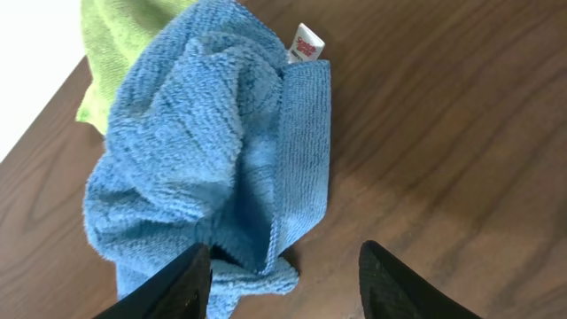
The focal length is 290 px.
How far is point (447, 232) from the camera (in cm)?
13.4
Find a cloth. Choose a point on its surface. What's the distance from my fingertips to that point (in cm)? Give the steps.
Where the fingertips would meet: at (280, 263), depth ≈ 9.5 cm
Cloth: at (209, 176), depth ≈ 13.1 cm
Ahead = object depth − fingertip depth = 13.1 − 9.5 = 3.6 cm
Right of the fingertips ≈ -3.2 cm
Down from the fingertips ≈ -2.6 cm
Straight-line distance = √(ahead² + right² + down²) = √(3.6² + (-3.2)² + (-2.6)²) = 5.5 cm
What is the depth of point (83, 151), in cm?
27.4
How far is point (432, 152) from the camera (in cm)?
14.0
